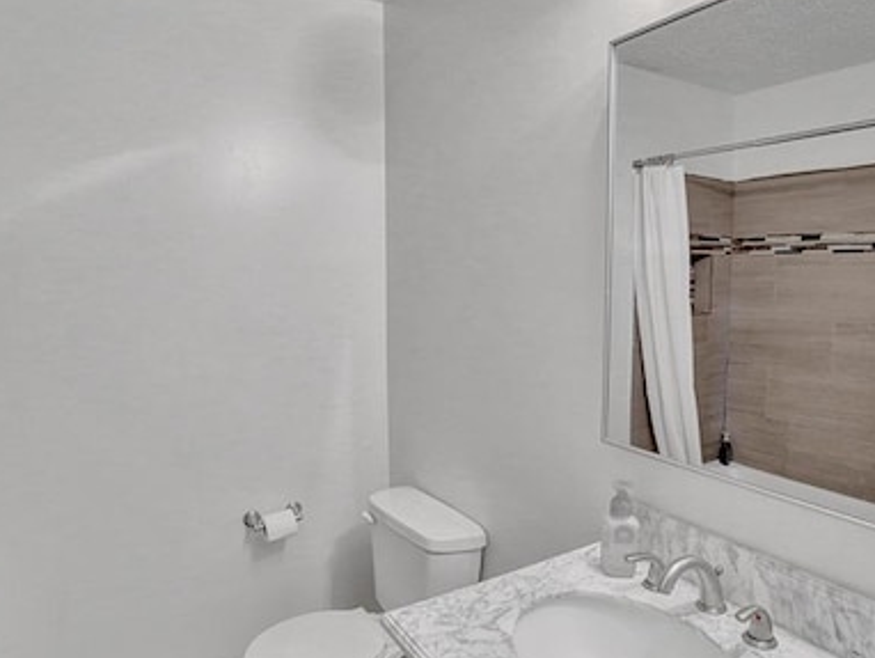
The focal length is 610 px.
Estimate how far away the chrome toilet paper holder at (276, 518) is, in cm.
207.9
